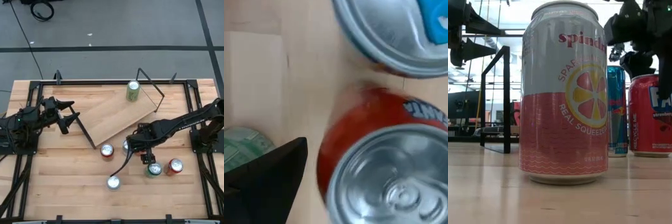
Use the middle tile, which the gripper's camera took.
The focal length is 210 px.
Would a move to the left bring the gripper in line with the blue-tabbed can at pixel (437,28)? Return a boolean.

False

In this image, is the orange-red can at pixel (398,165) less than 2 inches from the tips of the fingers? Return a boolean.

True

